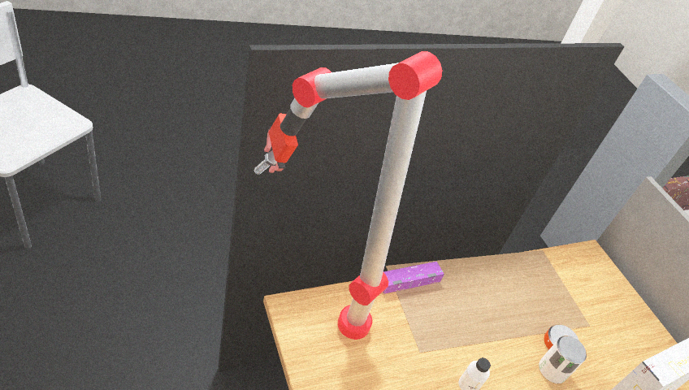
The extra depth of the box at column 413, row 276 over the bottle at column 475, row 374 is twenty-two centimetres.
The extra depth of pixel column 349, row 267 over the bolt at column 266, row 162 is seventy-one centimetres.
From the look of it, the can at column 562, row 359 is one hundred thirty-seven centimetres from the camera.
Between pixel column 433, row 279 and pixel column 355, row 305, the one that comes first in depth is pixel column 355, row 305.
In this image, the depth of pixel column 499, row 182 is roughly one hundred ninety-seven centimetres.
Between pixel column 644, row 309 and pixel column 151, row 370, the one that comes first in depth is pixel column 644, row 309.
Pixel column 465, row 301 sits one hundred fifty-six centimetres from the camera.
